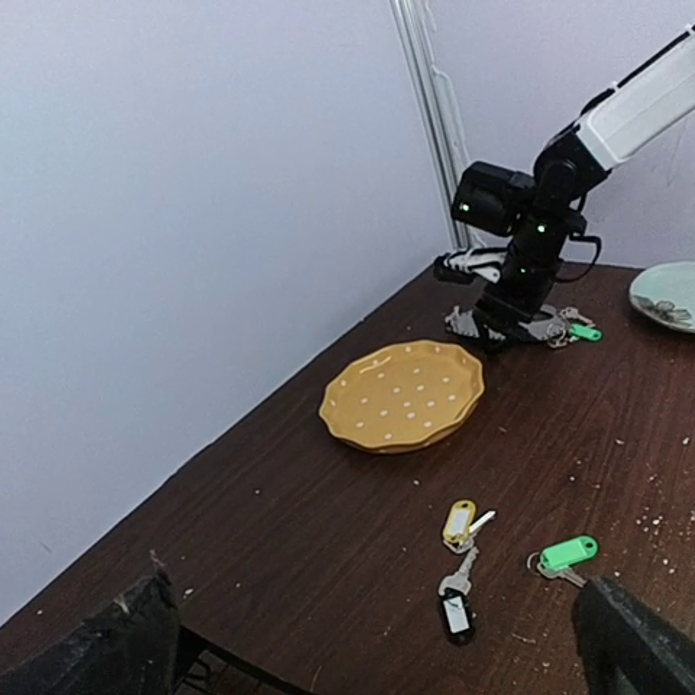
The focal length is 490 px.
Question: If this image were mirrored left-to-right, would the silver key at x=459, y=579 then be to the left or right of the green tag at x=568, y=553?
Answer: right

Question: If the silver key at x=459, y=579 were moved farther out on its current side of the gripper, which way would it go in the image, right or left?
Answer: right

